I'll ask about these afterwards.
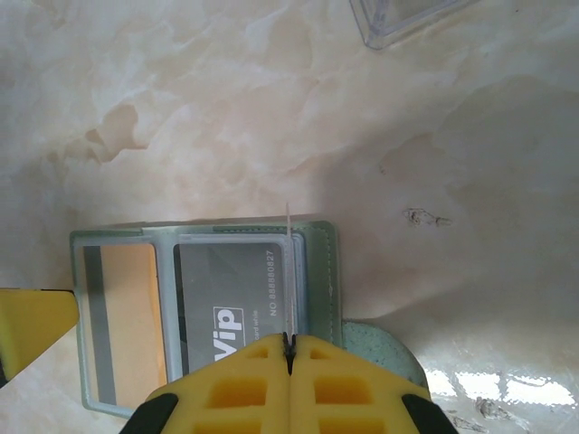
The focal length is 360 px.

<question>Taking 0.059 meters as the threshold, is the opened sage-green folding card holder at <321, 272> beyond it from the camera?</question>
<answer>yes</answer>
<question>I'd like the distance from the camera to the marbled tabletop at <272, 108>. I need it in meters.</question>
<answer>0.152 meters</answer>
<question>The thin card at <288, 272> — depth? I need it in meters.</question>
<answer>0.145 meters</answer>
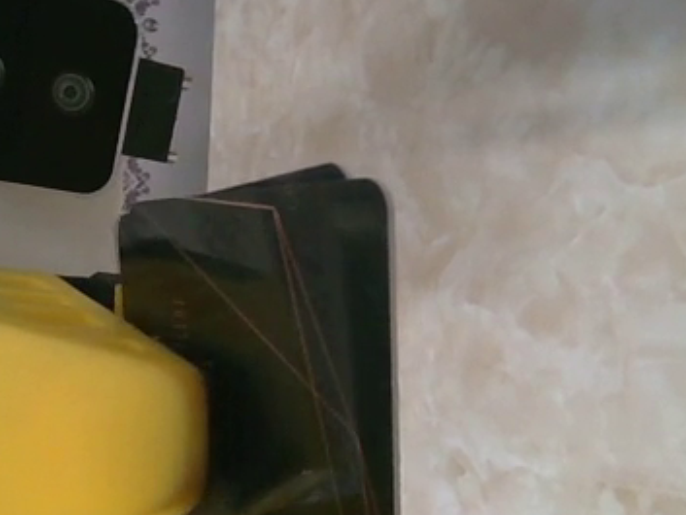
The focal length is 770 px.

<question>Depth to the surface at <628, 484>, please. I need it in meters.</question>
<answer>0.275 meters</answer>
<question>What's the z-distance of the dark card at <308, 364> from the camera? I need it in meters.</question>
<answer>0.076 meters</answer>
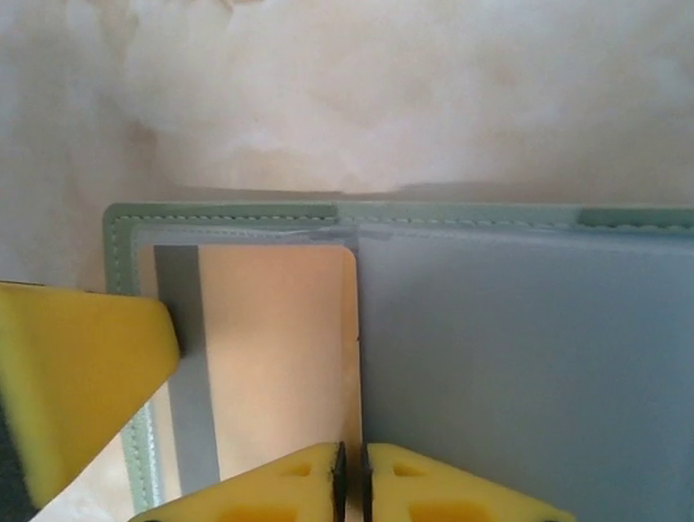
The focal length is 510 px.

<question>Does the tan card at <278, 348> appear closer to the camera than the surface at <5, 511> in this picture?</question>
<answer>no</answer>
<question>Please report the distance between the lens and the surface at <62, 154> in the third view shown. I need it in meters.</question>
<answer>0.136 meters</answer>
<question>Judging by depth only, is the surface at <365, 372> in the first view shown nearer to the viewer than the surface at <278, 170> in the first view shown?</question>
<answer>yes</answer>
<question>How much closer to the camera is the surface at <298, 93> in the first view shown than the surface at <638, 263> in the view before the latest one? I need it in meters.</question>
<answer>0.131 meters</answer>
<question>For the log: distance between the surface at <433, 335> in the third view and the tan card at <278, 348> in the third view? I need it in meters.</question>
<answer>0.032 meters</answer>
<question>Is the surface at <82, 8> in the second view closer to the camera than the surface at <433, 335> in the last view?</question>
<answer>no</answer>
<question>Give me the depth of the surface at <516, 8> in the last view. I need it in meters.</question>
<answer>0.082 meters</answer>
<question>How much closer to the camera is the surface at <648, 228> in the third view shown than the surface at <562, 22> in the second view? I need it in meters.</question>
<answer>0.239 meters</answer>
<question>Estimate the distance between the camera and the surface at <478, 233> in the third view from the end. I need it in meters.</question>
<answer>0.123 meters</answer>
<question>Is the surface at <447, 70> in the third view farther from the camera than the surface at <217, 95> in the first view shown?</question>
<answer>no</answer>
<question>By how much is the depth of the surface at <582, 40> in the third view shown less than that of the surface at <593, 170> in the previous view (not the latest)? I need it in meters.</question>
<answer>0.219 meters</answer>
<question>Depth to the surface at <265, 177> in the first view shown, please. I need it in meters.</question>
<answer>0.155 meters</answer>
